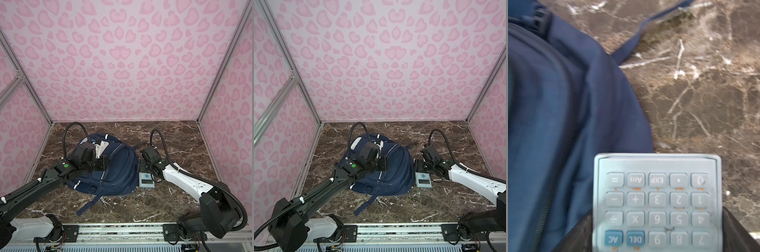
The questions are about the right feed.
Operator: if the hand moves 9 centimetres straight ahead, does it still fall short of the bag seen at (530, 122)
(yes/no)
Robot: no
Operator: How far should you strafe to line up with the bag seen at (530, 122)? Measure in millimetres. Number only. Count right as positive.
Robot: -100
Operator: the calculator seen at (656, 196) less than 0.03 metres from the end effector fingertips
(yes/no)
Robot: yes
